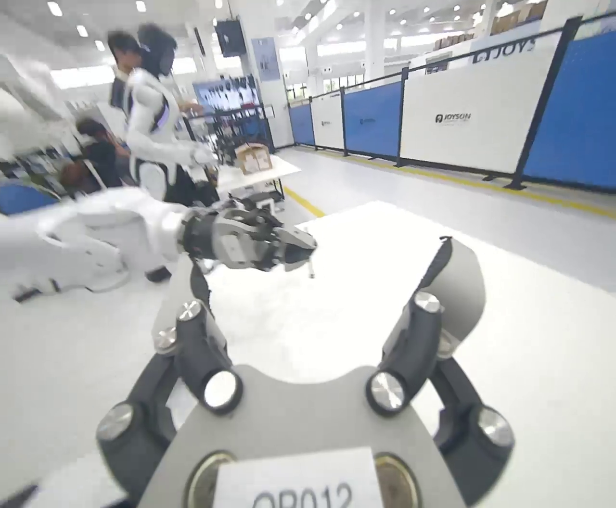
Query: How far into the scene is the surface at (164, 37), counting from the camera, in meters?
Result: 1.056 meters.
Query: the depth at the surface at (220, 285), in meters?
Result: 0.454 meters.
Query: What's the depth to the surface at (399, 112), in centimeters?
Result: 232.1 centimeters.
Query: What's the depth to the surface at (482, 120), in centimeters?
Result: 173.9 centimeters.
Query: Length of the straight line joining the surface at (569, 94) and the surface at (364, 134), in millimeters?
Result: 1963 millimeters.
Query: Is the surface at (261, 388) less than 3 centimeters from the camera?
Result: No.
